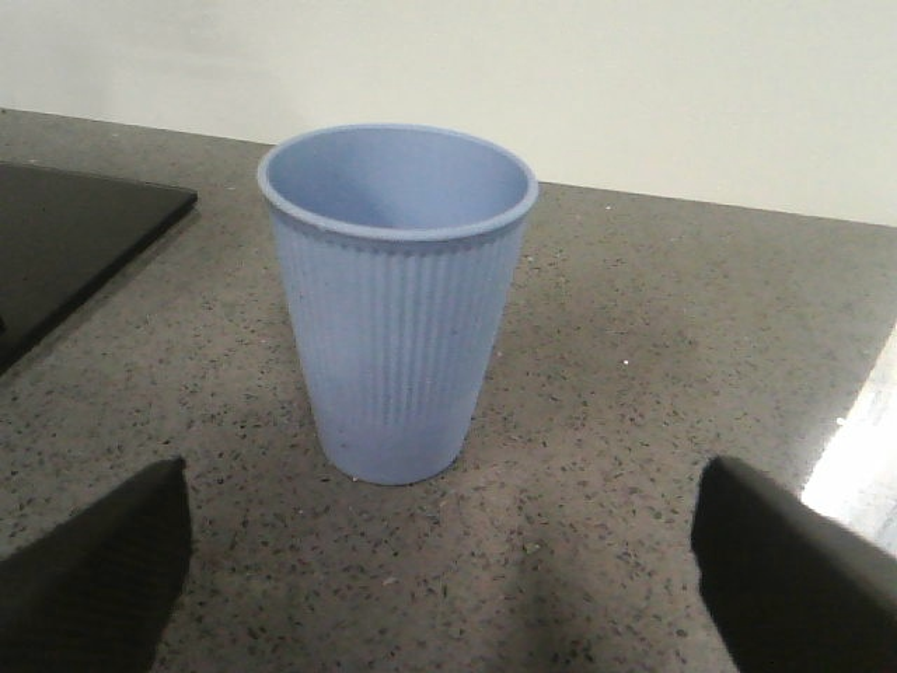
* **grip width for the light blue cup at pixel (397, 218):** 6.9 centimeters
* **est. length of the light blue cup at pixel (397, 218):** 11.6 centimeters
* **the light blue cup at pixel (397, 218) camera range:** 24.9 centimeters
